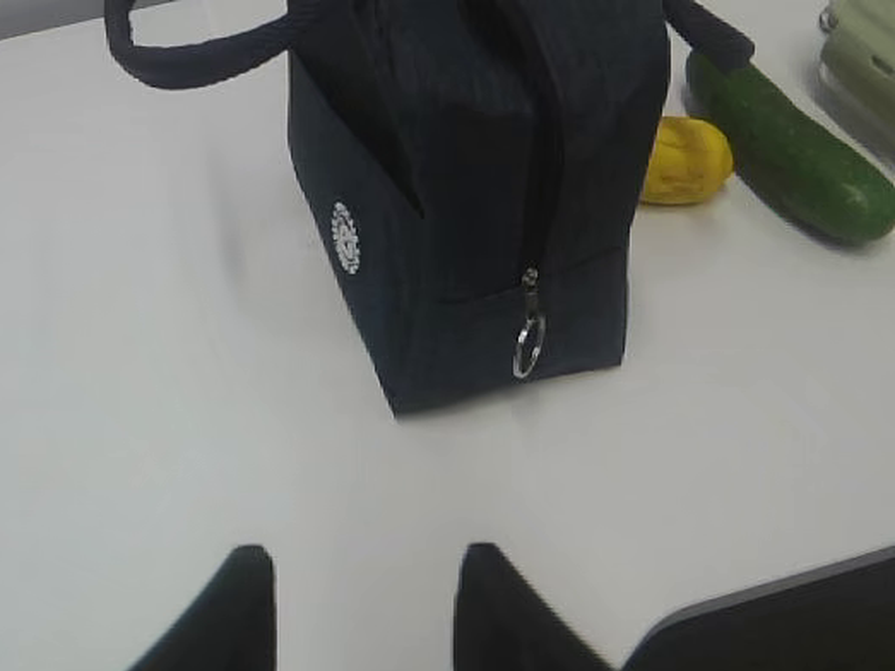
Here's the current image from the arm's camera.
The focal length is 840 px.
If you kept only the pixel columns with index below width / 2, would the cucumber still be visible? No.
If this photo were mirrored horizontally, which would appear on the left, the white round logo or the cucumber? The cucumber.
